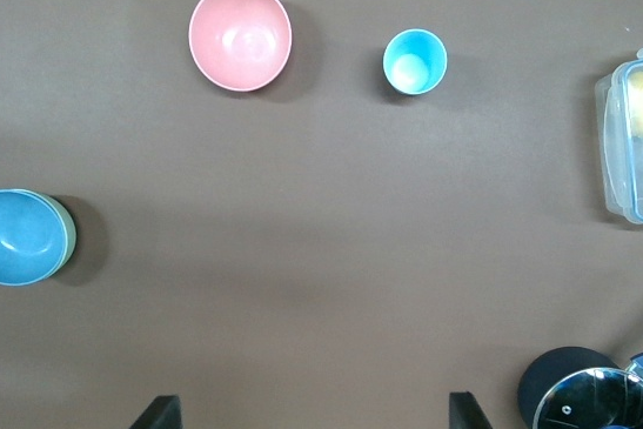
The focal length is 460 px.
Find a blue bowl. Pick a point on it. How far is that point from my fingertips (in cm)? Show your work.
Where the fingertips would meet: at (317, 399), depth: about 16.4 cm
Blue bowl: at (21, 230), depth: about 65.7 cm
Ahead = object depth - fingertip depth = 65.7 - 16.4 = 49.3 cm
Right of the fingertips: about -46.4 cm
Down from the fingertips: about -6.3 cm
Total distance = sqrt(ahead^2 + right^2 + down^2) = sqrt(49.3^2 + (-46.4)^2 + (-6.3)^2) = 68.0 cm
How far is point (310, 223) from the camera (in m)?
0.670
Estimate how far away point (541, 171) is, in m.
0.640
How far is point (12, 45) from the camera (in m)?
0.654
